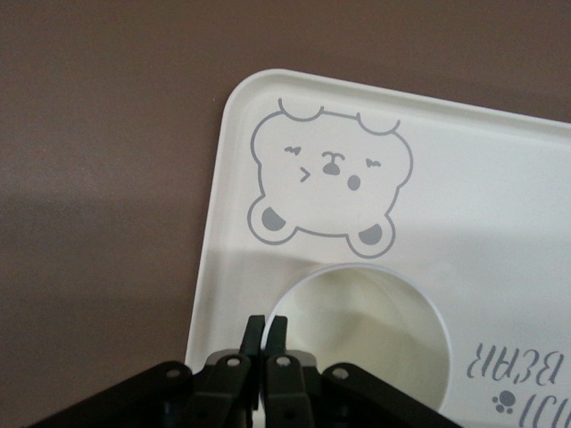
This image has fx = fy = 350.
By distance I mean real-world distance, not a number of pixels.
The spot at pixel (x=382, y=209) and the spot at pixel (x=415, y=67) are 96 mm apart.
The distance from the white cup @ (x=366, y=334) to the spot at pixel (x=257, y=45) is 191 mm.
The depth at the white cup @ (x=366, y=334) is 207 mm.
